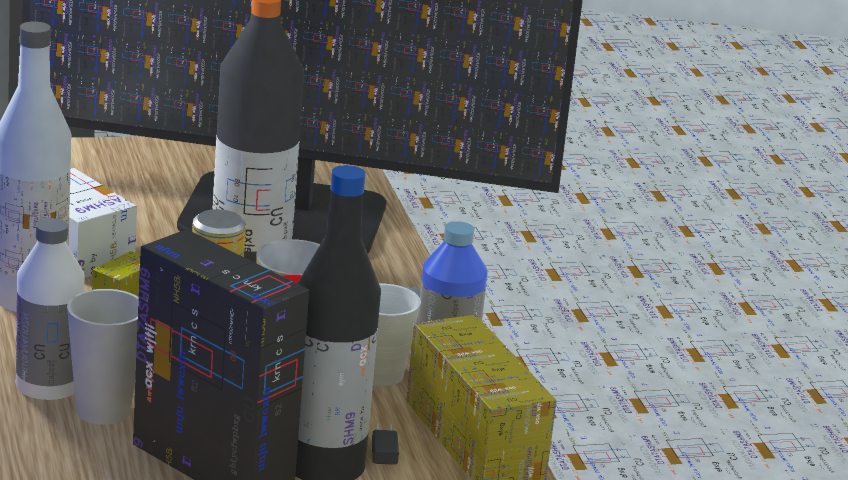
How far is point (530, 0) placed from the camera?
99.19 inches

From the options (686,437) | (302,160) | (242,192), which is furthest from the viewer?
(686,437)

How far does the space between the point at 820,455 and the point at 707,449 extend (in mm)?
193

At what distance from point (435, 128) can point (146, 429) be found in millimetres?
583

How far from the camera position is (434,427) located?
2260 mm

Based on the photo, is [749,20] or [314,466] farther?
[749,20]

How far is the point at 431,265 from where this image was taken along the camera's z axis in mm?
2344

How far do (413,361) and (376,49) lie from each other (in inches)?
17.01

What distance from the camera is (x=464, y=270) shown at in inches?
91.84

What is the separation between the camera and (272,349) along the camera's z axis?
2051 mm

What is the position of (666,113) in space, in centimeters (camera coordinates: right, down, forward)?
(54.5, -28.4, 525.8)

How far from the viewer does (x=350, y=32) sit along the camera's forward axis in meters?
2.56

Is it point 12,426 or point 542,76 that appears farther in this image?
point 542,76

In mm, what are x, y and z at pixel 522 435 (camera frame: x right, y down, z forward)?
(91, 181, 2168)

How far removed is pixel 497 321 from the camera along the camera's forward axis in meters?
4.28

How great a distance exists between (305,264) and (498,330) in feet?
6.23

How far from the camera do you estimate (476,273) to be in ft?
7.67
